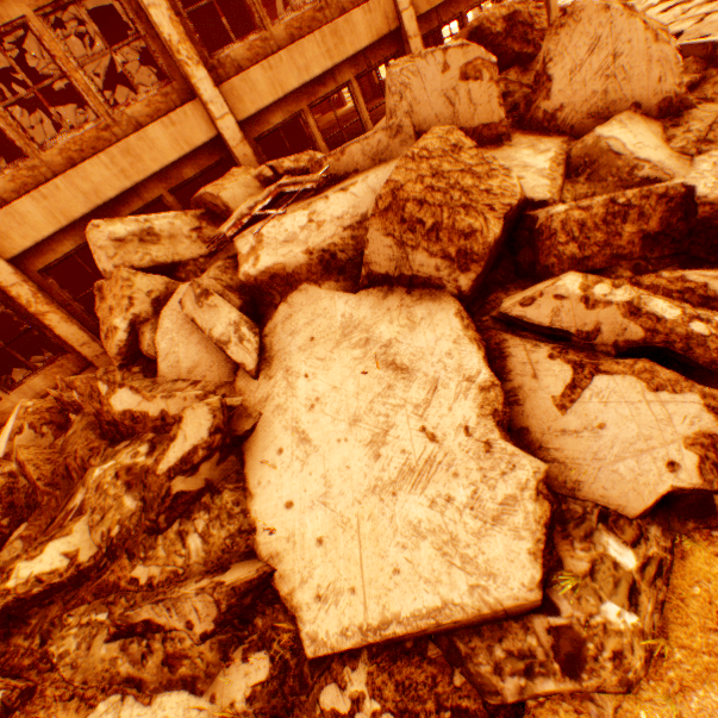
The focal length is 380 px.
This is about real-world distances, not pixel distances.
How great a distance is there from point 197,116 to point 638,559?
30.9 feet

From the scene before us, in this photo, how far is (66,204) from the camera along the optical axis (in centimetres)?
707

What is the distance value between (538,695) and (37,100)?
57.4ft

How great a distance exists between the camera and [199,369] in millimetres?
5355

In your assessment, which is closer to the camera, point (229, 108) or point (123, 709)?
point (123, 709)

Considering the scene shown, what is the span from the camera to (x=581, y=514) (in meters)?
2.99

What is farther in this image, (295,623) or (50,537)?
(50,537)

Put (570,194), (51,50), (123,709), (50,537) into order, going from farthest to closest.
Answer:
(51,50) → (570,194) → (50,537) → (123,709)

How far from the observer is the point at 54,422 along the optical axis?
5544 millimetres

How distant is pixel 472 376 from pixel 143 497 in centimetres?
345

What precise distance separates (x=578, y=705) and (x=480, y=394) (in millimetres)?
2244

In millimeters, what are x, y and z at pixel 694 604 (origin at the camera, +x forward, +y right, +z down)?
(2650, 2354, 1718)

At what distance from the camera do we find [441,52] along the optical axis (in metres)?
4.72

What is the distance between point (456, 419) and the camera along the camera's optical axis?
3.30m

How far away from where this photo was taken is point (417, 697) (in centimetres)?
279

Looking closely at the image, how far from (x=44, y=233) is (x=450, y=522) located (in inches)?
334

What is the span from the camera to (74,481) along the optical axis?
15.3 ft

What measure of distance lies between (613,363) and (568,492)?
1.14m

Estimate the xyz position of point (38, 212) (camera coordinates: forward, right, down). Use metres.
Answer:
(6.93, -5.77, -2.64)

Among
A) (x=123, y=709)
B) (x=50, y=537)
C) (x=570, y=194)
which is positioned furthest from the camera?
(x=570, y=194)

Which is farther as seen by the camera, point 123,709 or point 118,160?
point 118,160

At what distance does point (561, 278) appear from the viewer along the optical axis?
3.47 meters

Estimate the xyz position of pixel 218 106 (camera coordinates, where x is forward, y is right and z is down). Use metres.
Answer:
(7.58, -2.79, -5.02)
